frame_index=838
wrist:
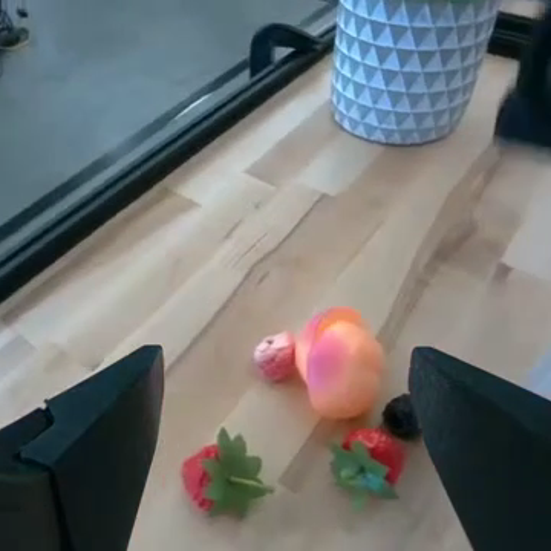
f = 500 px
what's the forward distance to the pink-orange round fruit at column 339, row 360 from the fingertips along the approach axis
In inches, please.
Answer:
5.9 inches.
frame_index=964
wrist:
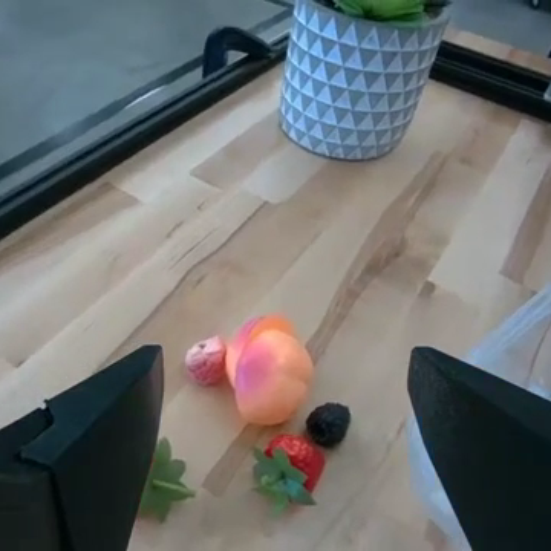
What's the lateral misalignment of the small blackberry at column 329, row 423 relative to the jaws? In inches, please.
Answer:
Right 1.6 inches.
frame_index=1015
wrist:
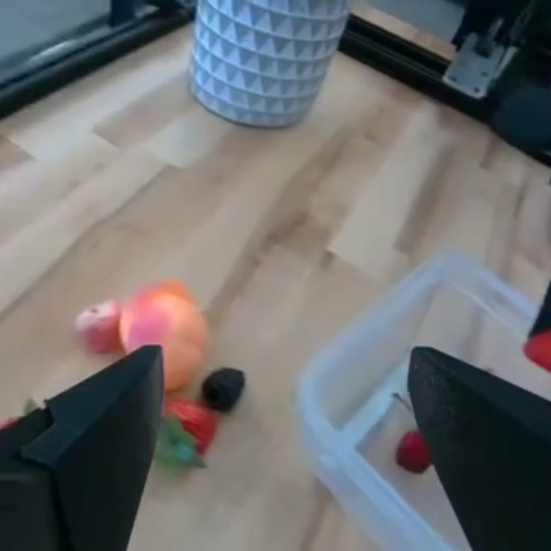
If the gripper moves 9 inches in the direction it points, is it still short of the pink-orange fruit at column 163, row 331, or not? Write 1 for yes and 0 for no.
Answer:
0
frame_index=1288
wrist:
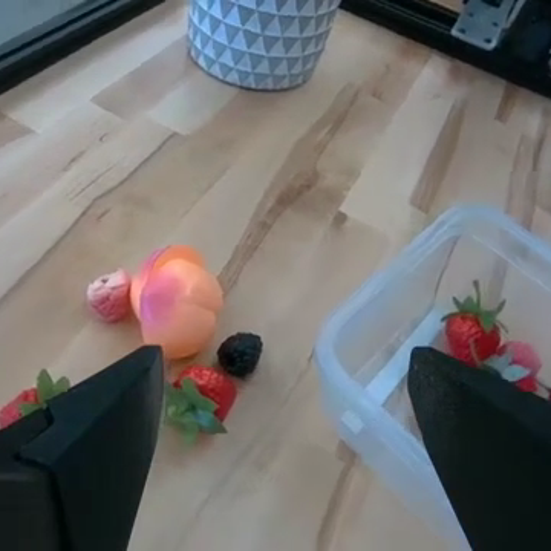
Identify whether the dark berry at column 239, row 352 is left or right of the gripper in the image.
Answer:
Left.
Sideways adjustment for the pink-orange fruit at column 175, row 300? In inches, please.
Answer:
Left 1.9 inches.
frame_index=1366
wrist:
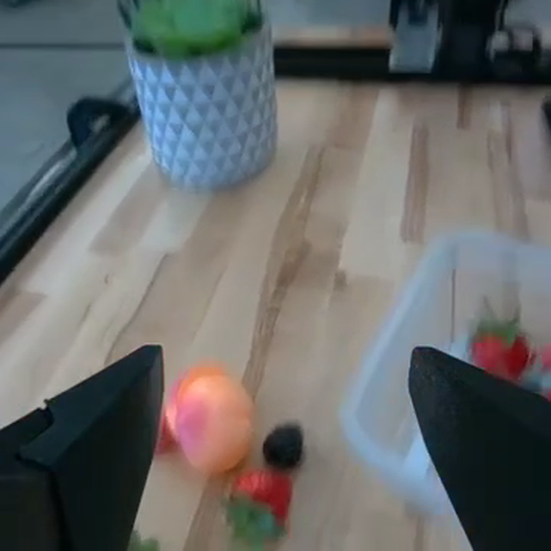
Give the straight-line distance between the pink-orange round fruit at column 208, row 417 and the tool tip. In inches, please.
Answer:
7.4 inches.
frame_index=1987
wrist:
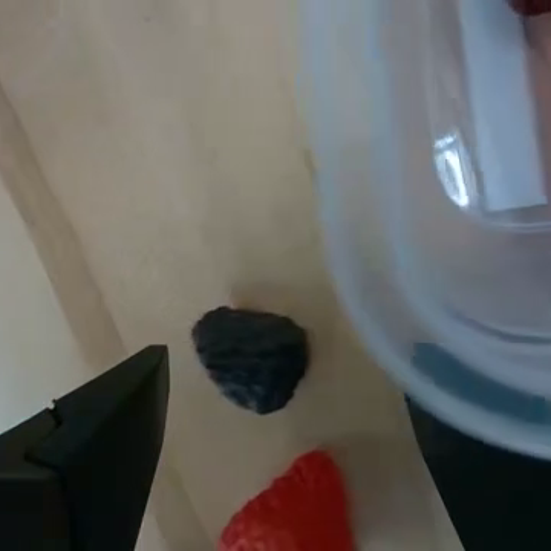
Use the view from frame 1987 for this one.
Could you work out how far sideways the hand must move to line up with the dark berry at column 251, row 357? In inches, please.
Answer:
Left 0.3 inches.
